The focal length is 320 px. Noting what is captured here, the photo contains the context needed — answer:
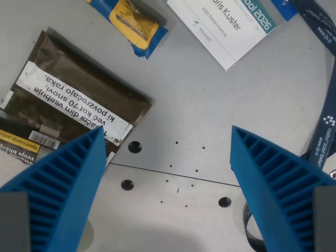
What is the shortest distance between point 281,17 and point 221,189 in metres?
0.232

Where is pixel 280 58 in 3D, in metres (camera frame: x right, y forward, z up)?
(0.127, 0.368, 0.082)

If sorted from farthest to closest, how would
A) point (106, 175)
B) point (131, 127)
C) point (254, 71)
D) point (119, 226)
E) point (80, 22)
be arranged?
point (119, 226) → point (106, 175) → point (131, 127) → point (254, 71) → point (80, 22)

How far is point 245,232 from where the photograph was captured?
1.500 ft

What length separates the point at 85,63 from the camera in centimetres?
36.6

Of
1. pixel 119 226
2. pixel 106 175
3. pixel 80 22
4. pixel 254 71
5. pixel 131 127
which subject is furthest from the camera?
pixel 119 226

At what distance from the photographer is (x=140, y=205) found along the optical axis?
1.496 feet

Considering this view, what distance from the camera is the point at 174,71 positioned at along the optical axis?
0.374 metres

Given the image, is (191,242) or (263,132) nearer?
(263,132)

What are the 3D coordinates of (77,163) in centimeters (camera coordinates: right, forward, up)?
(-3.6, 12.5, -1.3)

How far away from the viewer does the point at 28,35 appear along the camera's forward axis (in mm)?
356

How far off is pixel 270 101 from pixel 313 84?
53mm

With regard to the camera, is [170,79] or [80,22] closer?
[80,22]

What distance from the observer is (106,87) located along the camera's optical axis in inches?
14.79

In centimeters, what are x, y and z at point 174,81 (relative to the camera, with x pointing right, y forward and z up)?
(0.6, 37.9, 5.7)

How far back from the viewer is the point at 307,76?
377mm

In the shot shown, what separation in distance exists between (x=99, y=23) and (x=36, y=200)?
289 millimetres

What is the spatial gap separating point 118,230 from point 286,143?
10.61 inches

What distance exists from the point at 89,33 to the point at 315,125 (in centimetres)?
29.4

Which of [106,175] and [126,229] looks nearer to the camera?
[106,175]

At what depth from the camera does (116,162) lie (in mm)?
425

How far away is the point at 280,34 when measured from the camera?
356 millimetres

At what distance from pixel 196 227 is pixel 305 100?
23.6cm
